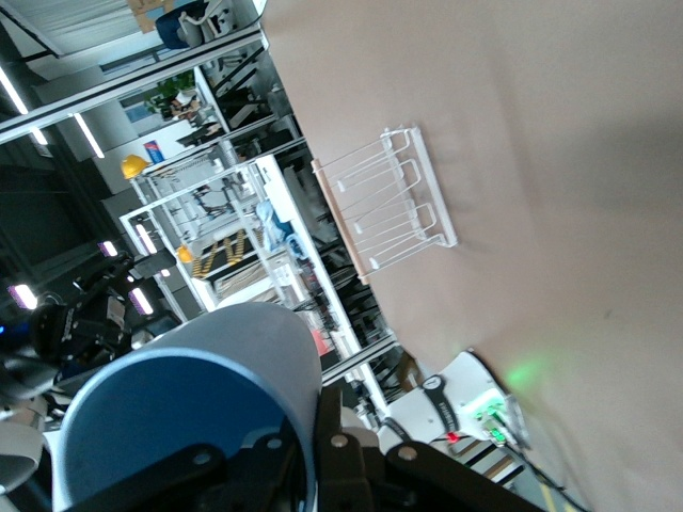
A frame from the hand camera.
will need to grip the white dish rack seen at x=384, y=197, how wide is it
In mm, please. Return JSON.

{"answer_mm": 191}

